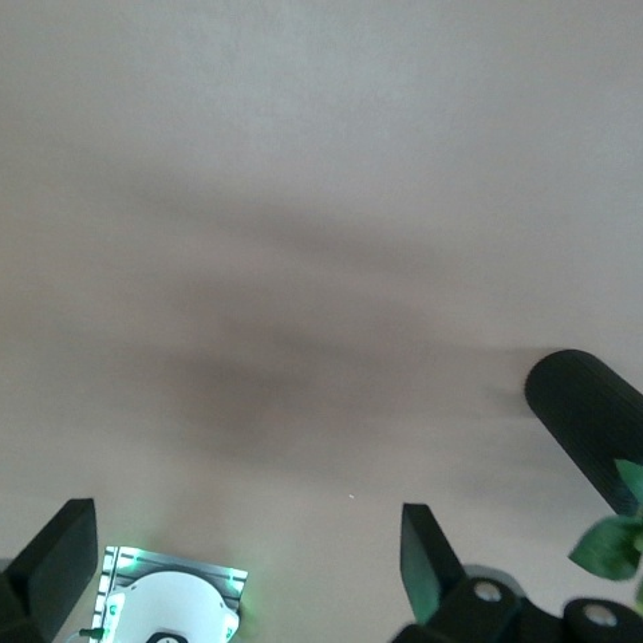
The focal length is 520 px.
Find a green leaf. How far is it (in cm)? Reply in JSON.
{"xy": [607, 552], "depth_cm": 37.6}
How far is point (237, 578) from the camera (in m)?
0.72
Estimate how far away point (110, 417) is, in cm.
62.2
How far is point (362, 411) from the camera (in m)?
0.62
